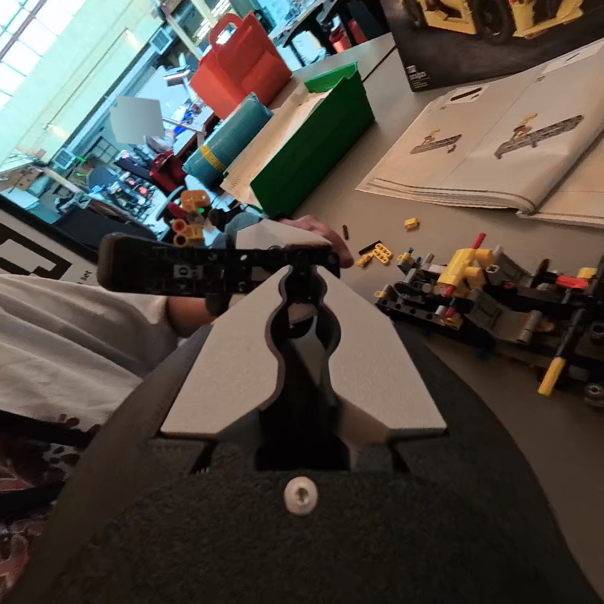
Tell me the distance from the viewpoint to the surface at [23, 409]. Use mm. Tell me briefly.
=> About 247mm from the camera.
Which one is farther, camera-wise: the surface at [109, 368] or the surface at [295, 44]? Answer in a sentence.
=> The surface at [295, 44] sits farther back.
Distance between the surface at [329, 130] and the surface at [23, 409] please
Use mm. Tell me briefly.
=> Roughly 560mm in a straight line.
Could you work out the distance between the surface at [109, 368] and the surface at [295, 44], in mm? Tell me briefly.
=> Looks like 4944mm.
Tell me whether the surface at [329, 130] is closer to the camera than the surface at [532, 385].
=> No
